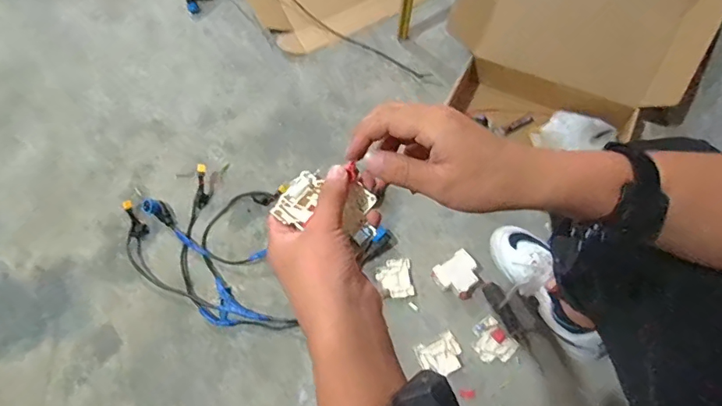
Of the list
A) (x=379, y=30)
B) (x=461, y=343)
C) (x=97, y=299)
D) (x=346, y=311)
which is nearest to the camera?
(x=346, y=311)

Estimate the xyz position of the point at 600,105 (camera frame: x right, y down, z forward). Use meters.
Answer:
(0.508, -0.207, 1.017)

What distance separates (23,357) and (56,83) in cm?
69.9

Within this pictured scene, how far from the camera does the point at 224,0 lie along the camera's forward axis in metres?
1.282

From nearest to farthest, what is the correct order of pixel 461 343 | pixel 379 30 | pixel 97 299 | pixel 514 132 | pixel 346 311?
pixel 346 311 < pixel 461 343 < pixel 97 299 < pixel 514 132 < pixel 379 30

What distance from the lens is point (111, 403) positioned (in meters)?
0.908

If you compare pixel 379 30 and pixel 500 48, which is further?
pixel 379 30

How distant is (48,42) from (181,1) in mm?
382

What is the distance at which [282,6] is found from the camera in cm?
123.7

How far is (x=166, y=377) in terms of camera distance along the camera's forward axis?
912 millimetres

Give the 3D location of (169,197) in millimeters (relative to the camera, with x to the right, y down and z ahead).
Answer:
(-417, -11, 1045)

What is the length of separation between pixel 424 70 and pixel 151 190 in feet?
2.251

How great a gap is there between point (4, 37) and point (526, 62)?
4.565 feet

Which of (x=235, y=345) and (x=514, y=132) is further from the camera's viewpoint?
(x=514, y=132)

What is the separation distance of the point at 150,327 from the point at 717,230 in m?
0.922

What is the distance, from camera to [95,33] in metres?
1.295

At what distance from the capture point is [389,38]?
3.982ft

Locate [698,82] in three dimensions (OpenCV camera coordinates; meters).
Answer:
(0.663, -0.236, 0.940)

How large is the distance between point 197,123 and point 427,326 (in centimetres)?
71.5

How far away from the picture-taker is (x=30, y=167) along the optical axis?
3.694ft

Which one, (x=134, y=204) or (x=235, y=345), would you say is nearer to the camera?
(x=235, y=345)

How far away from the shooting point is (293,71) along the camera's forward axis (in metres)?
1.183

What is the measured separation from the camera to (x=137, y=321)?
0.950m
